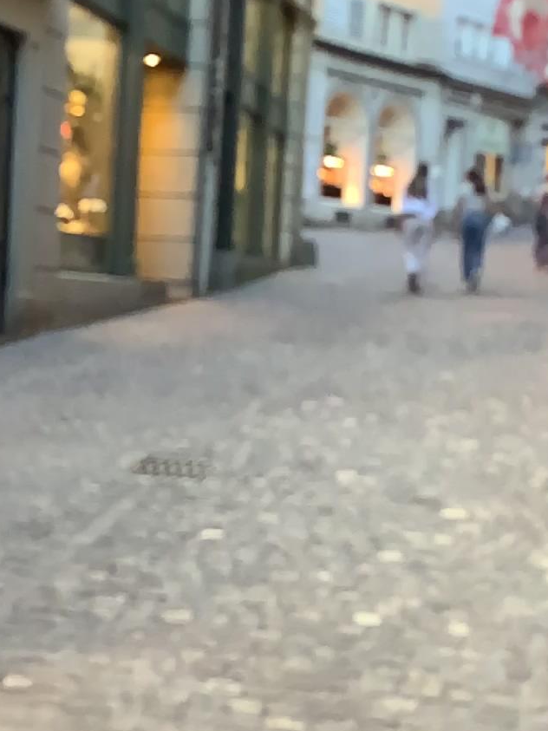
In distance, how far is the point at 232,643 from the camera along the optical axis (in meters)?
3.77

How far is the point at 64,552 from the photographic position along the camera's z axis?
15.1ft

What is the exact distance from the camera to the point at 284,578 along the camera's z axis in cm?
436

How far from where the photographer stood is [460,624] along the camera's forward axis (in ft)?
13.0

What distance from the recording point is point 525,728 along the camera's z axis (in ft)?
10.6

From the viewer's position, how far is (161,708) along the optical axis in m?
3.30
